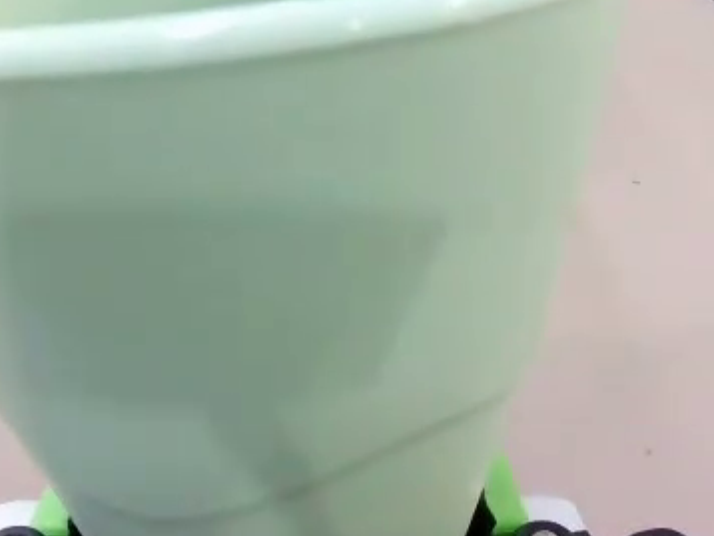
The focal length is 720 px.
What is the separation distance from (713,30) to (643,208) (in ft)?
0.812

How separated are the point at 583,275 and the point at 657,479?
3.59 inches

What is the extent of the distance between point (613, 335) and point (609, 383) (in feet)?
0.072

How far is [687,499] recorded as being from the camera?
0.184 m

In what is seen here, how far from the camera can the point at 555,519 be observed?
11.1 centimetres

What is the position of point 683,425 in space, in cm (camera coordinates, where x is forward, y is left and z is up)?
(20.4, -10.0, -4.8)

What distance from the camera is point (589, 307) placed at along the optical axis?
0.247m

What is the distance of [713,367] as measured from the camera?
0.724 ft

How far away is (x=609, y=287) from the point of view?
255 mm

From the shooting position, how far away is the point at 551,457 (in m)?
0.200

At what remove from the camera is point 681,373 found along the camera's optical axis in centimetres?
22.0

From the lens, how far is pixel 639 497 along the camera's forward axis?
18.7 centimetres

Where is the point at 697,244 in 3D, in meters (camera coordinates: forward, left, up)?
(0.270, -0.137, 0.008)

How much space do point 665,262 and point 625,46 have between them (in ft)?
0.721
